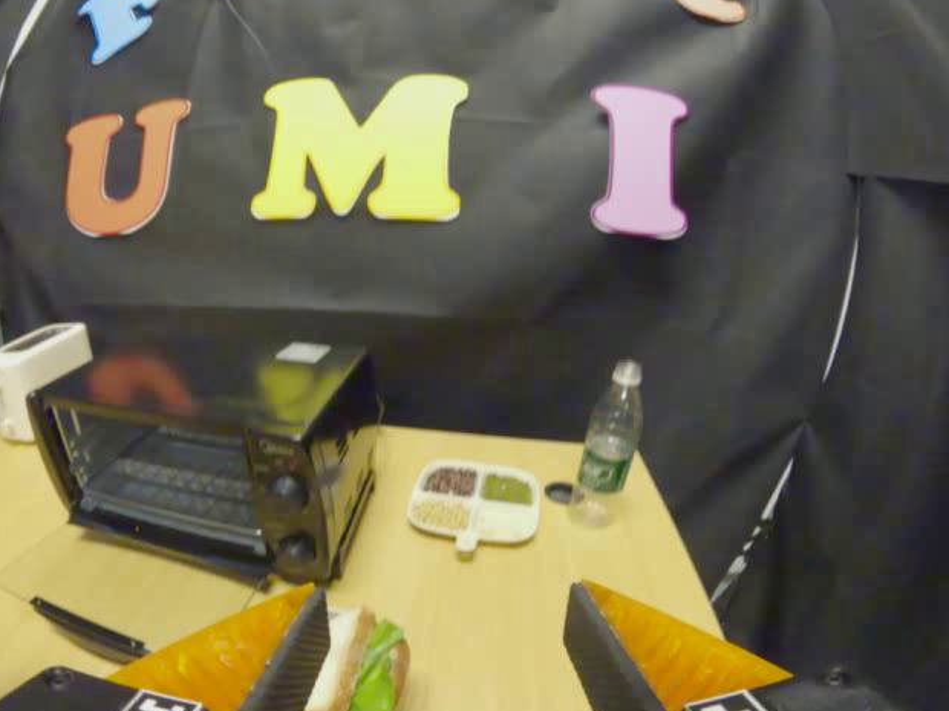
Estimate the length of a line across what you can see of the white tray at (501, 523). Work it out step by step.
True size ≈ 15.6 cm
Edge pixels: (409, 500), (539, 515)
Size in pixels = √((539 - 409)² + (515 - 500)²) = 131 px
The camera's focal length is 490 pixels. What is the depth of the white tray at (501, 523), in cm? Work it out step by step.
Depth = focal length · true size / size in pixels = 490 · 15.6 / 131 = 58.4 cm
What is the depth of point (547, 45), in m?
0.577
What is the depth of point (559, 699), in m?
0.330
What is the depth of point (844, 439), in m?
0.642
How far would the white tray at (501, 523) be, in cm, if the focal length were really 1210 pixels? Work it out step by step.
Depth = focal length · true size / size in pixels = 1210 · 15.6 / 131 = 144.1 cm
